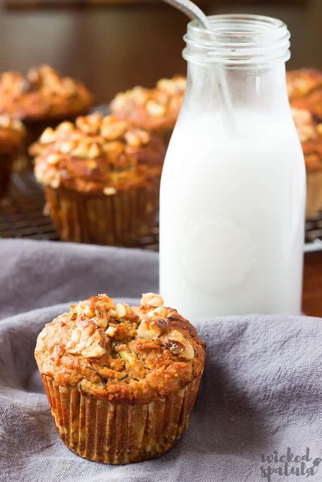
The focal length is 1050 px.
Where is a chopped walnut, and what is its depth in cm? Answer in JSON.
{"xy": [178, 344], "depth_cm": 41.4}
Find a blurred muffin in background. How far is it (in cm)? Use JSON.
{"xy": [100, 179], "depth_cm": 59.5}
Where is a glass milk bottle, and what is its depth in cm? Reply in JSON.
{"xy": [234, 176], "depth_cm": 45.1}
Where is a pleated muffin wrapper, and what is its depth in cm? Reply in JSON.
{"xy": [119, 422], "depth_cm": 40.7}
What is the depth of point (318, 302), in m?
0.538
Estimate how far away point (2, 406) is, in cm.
43.4
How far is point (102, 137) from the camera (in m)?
0.612
